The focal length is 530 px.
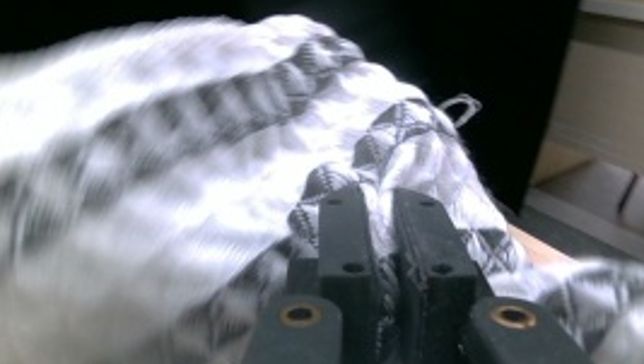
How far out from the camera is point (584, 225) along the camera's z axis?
5.639 ft

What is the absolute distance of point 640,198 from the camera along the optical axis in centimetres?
184.6

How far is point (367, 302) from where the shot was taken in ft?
0.257

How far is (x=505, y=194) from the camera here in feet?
4.690

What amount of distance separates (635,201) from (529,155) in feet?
2.354

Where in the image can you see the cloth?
(184, 191)

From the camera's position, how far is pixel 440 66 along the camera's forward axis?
3.432ft

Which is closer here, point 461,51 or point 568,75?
point 461,51

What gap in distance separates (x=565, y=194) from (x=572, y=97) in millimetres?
400

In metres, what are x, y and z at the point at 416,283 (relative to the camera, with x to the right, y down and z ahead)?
(0.015, 0.016, 0.081)

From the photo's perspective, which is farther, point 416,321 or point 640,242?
point 640,242

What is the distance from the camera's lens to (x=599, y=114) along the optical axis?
161.7cm

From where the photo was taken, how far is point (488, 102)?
119.7cm

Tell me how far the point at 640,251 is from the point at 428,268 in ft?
5.902

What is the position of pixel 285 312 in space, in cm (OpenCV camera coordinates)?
(-0.5, 1.8, 7.0)

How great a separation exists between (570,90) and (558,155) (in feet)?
1.259

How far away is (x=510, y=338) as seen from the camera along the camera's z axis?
2.56 inches

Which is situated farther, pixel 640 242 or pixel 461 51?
pixel 640 242
